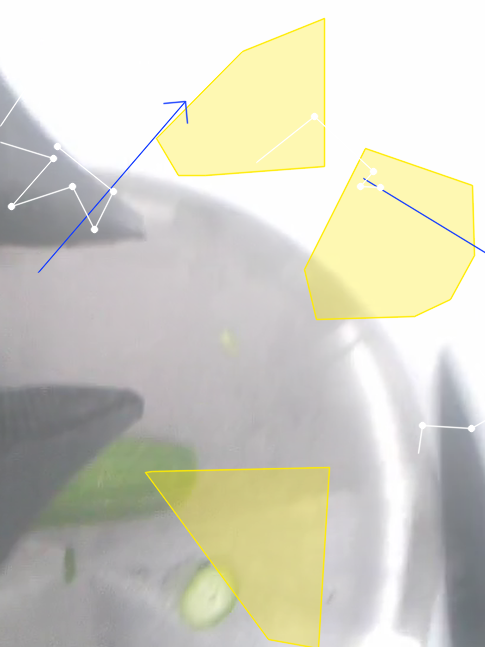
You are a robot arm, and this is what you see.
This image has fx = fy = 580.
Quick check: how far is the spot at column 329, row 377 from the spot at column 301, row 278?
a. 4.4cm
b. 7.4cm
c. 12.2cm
a. 4.4cm
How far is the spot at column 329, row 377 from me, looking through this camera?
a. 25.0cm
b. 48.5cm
a. 25.0cm
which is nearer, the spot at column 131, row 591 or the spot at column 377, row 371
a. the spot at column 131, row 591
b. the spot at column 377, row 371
a. the spot at column 131, row 591
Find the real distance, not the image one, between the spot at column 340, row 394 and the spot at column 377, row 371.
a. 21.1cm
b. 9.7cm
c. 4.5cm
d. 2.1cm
d. 2.1cm
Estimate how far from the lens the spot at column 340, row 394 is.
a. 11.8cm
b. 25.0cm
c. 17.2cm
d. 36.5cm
b. 25.0cm
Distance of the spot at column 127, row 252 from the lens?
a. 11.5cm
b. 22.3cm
b. 22.3cm
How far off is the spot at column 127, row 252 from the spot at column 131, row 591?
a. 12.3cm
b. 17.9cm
a. 12.3cm
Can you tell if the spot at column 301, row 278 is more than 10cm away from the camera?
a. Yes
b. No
a. Yes
